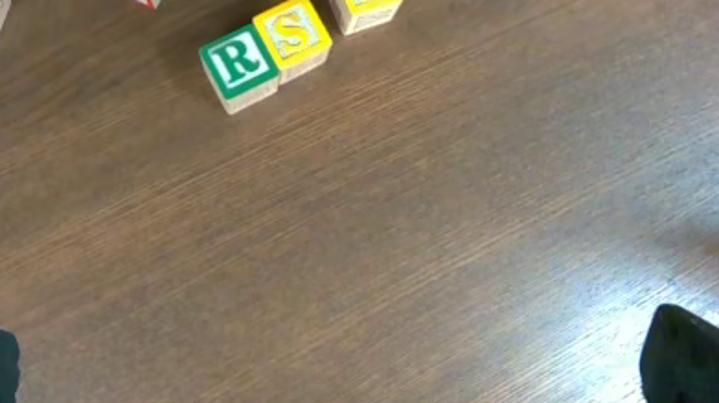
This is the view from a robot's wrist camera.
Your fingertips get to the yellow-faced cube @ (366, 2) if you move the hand 28 mm right, 3 mm up and 231 mm forward.
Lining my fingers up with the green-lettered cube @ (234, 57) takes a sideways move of 37 mm left.
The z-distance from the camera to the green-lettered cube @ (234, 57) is 289 mm.
